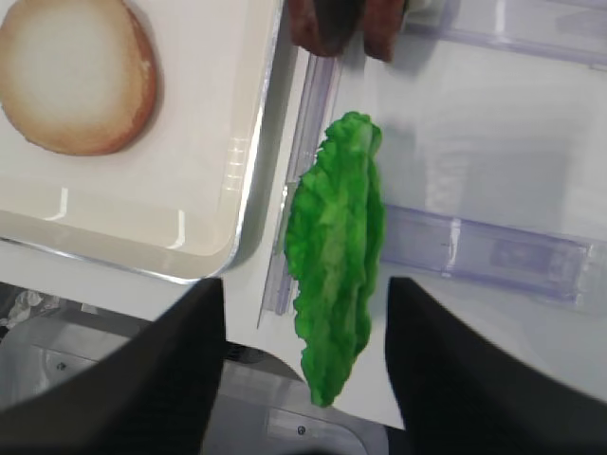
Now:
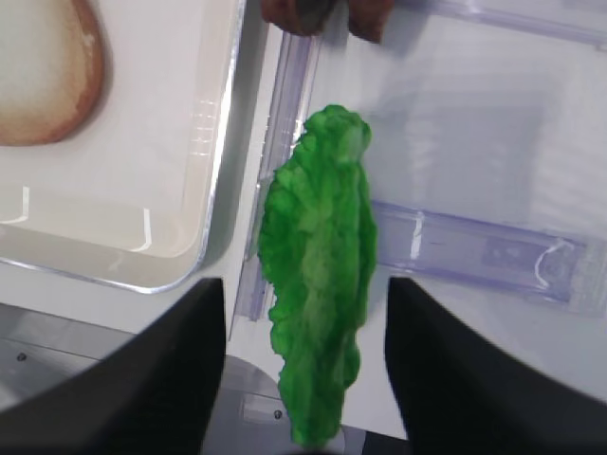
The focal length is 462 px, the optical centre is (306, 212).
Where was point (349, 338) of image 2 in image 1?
[361, 304]
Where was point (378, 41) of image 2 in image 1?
[390, 60]
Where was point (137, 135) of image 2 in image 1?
[181, 146]
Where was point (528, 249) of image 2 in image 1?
[534, 251]
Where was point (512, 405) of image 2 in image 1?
on the gripper
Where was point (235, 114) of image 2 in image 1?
[267, 128]
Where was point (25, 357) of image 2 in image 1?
[64, 367]
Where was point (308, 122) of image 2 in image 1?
[329, 130]
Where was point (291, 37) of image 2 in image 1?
[316, 59]
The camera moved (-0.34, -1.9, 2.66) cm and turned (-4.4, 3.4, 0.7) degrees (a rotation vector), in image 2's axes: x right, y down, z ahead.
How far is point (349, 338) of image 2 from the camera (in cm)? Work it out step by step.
Same point in image 1: (361, 304)
Lens distortion: small
With the camera's turn undone = (361, 304) rotated by (4.4, -3.4, -0.7) degrees = (334, 267)
Shift in y = 267 - 338 = -71 px
Pixels from centre = 267 - 212 = 55 px
Depth = (focal length * move down - pixels from centre * move ahead) / shift = (462 * (-1.9) - 55 * 2.66) / (-71) = (-877.8 - 146.3) / (-71) = -1024.1 / (-71) = 14.4 cm
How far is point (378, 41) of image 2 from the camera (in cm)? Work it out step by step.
Same point in image 1: (390, 60)
Lens distortion: small
With the camera's turn undone = (390, 60) rotated by (4.4, -3.4, -0.7) degrees = (362, 20)
Shift in y = 20 - 41 = -21 px
Pixels from centre = 20 - 212 = -192 px
Depth = (focal length * move down - pixels from centre * move ahead) / shift = (462 * (-1.9) - (-192) * 2.66) / (-21) = (-877.8 - (-510.72)) / (-21) = -367.08 / (-21) = 17.5 cm
